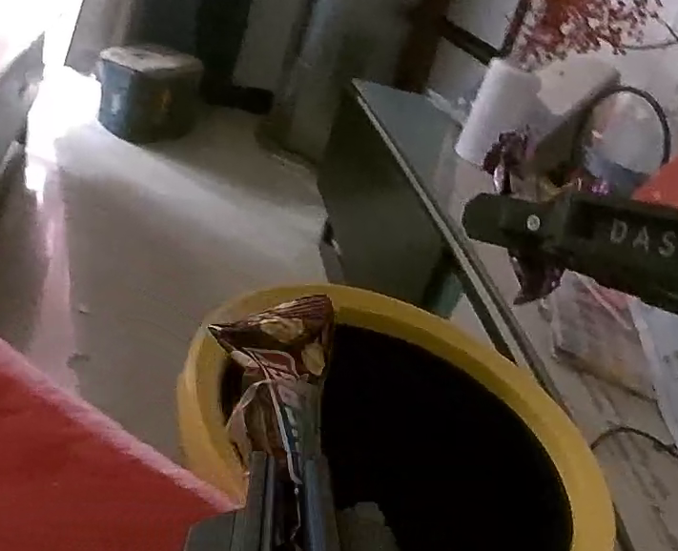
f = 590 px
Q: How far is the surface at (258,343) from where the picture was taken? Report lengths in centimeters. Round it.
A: 16
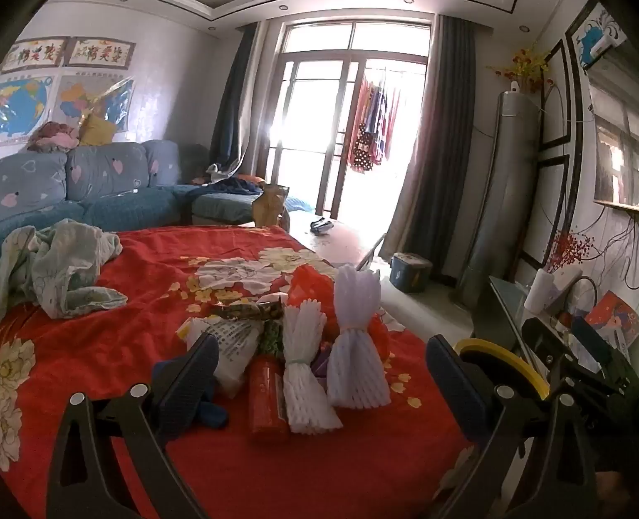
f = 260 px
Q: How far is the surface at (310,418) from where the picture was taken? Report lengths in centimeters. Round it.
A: 18
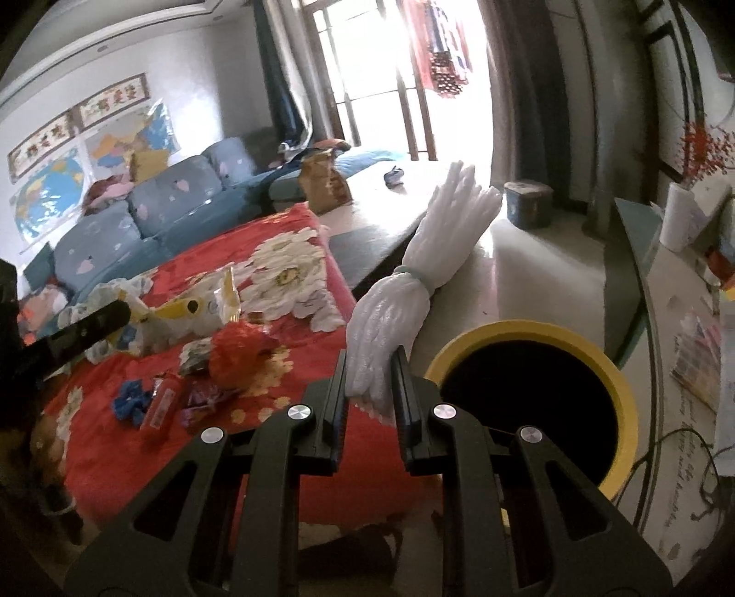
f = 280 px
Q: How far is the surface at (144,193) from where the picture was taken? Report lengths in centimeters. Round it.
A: 187
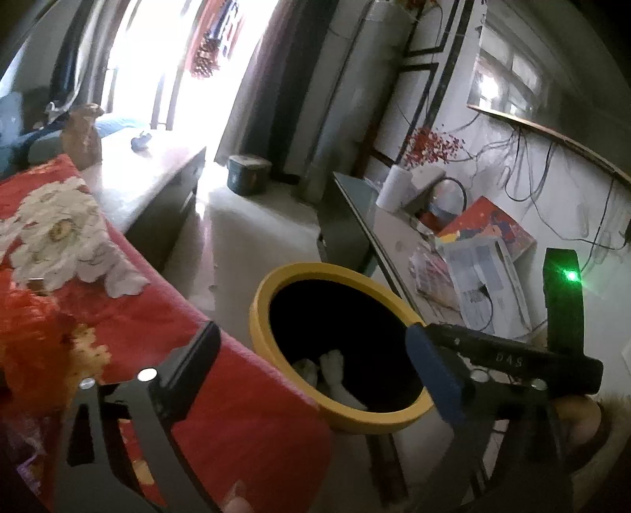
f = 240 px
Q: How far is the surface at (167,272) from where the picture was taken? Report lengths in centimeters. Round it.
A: 89
